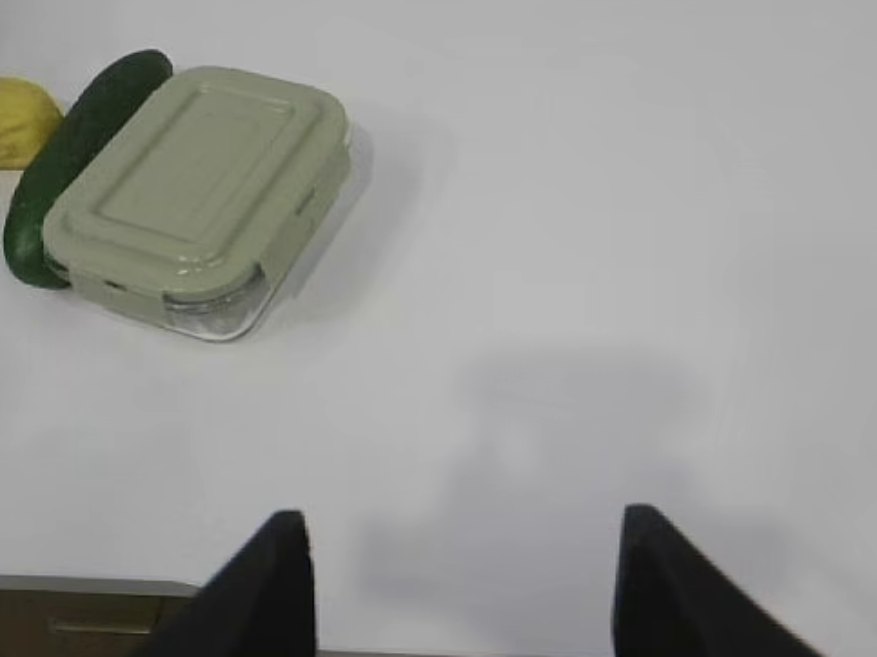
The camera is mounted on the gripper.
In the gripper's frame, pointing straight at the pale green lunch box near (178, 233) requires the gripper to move down.
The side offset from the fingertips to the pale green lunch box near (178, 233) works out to 0.111 m left.
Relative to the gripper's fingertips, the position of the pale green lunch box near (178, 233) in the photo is higher.
